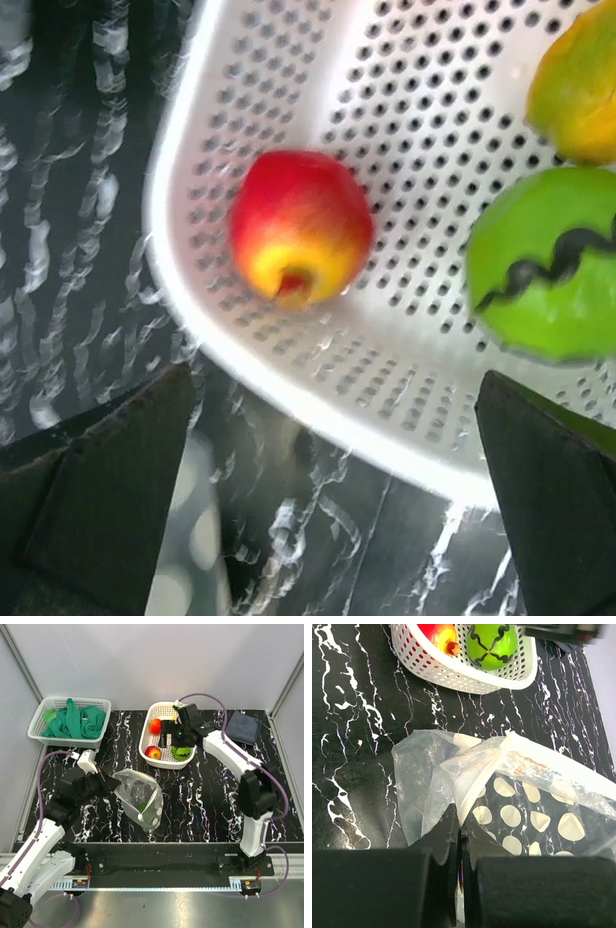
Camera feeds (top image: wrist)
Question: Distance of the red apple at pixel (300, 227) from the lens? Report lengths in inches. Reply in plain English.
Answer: Relative to the camera, the red apple at pixel (300, 227) sits at a depth of 8.7 inches.

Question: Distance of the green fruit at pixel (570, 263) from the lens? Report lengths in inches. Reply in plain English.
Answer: Relative to the camera, the green fruit at pixel (570, 263) sits at a depth of 7.0 inches.

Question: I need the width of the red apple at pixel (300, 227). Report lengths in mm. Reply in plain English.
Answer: The red apple at pixel (300, 227) is roughly 68 millimetres across.

